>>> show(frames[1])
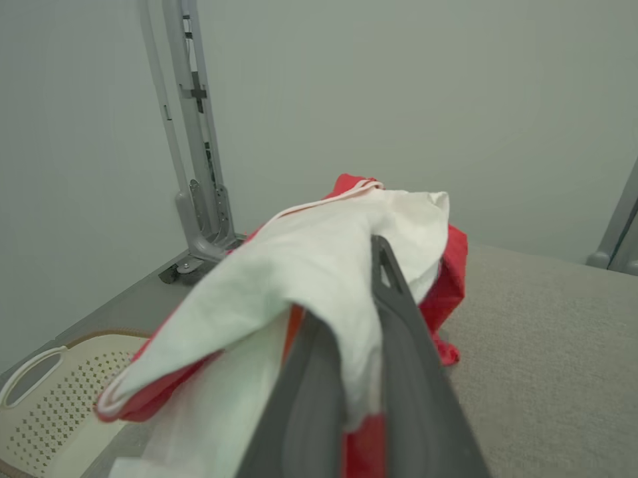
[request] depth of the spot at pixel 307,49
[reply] 0.696 metres
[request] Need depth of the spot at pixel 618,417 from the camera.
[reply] 0.212 metres
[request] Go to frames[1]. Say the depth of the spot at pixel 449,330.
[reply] 0.297 metres
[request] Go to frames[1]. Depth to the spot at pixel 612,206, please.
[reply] 0.579 metres
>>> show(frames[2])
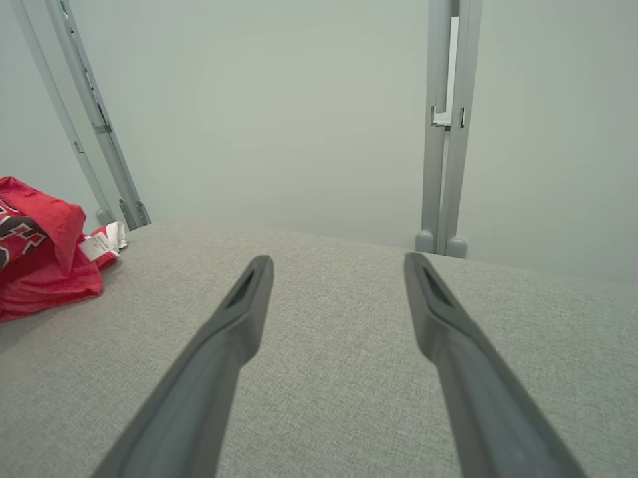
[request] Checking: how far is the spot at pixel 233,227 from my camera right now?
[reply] 0.562 metres
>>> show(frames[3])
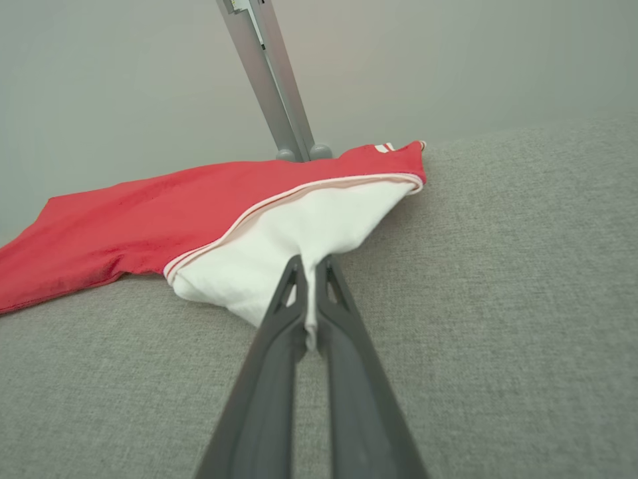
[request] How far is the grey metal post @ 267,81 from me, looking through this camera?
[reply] 0.538 metres
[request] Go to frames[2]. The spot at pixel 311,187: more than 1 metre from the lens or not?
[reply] no
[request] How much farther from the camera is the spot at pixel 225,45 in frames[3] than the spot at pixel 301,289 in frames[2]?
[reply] 0.137 metres
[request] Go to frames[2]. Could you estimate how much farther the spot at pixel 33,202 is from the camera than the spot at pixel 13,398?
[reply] 0.078 metres
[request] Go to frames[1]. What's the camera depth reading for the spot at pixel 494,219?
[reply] 0.695 metres
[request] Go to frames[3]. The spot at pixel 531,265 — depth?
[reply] 0.157 metres
